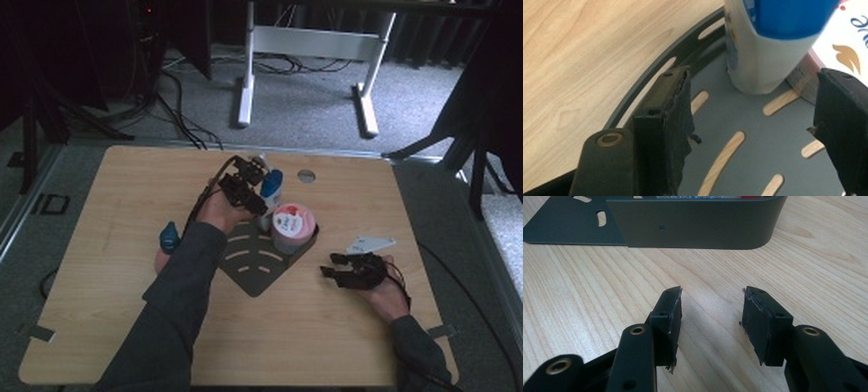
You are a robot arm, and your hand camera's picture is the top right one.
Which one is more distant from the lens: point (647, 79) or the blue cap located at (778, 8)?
point (647, 79)
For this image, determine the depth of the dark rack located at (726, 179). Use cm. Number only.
20.2
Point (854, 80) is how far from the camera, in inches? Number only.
3.4
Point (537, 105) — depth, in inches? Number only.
8.9
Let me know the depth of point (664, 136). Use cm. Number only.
7.7
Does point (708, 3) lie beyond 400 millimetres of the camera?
nope
